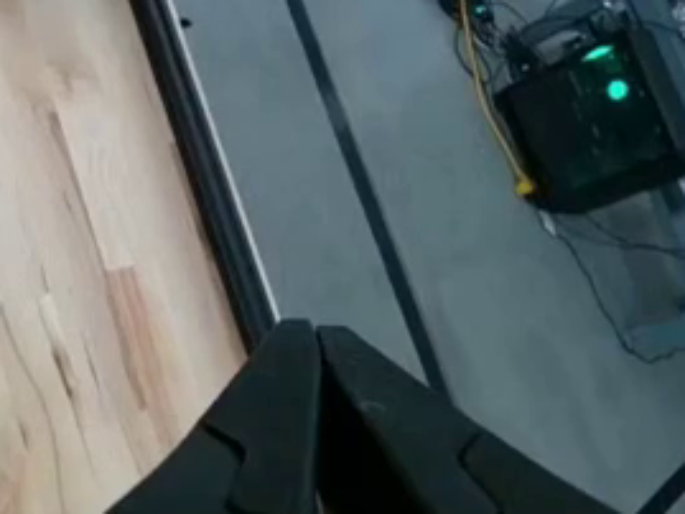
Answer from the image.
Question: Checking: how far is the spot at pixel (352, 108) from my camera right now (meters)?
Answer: 2.39 m, roughly.

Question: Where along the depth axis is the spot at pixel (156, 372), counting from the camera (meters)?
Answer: That's 0.53 m.

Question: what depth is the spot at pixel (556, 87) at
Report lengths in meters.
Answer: 2.97 m.

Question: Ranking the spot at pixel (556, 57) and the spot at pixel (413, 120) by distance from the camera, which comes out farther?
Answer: The spot at pixel (556, 57).

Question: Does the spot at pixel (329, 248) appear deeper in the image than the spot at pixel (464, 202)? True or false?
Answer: false

